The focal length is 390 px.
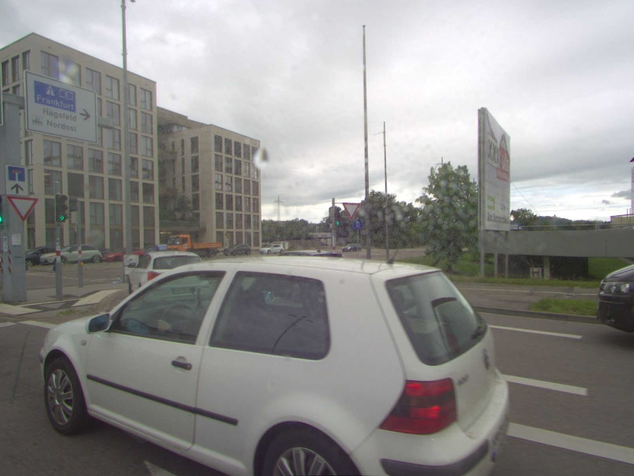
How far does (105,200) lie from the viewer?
56.1 meters

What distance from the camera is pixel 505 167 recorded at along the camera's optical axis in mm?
16743

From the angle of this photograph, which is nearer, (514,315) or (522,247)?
(514,315)

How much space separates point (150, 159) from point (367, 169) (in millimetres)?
53130

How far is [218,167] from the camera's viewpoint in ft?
248

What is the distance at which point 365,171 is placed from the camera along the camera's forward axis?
60.6 ft

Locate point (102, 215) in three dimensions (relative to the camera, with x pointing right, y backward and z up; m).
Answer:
(-30.29, -56.05, 3.09)

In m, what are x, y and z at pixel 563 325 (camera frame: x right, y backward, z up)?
(4.93, -7.59, -1.67)

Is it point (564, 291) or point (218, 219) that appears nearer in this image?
point (564, 291)

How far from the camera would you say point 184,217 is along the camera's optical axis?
7306 cm

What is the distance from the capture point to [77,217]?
16.5 m

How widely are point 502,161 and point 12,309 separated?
17.5m

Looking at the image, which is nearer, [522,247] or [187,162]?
[522,247]

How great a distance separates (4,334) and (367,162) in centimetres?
1483

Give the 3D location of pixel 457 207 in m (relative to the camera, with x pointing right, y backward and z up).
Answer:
(10.50, -28.62, 2.15)

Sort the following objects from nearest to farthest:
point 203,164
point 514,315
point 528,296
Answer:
point 514,315 → point 528,296 → point 203,164

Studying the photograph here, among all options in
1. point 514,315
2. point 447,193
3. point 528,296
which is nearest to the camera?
point 514,315

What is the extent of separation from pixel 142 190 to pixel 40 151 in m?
14.2

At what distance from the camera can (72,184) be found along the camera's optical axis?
2066 inches

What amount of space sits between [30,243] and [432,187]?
1953 inches

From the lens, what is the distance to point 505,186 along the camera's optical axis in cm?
1674

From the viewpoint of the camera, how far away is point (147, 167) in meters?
62.2

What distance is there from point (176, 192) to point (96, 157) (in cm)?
2036
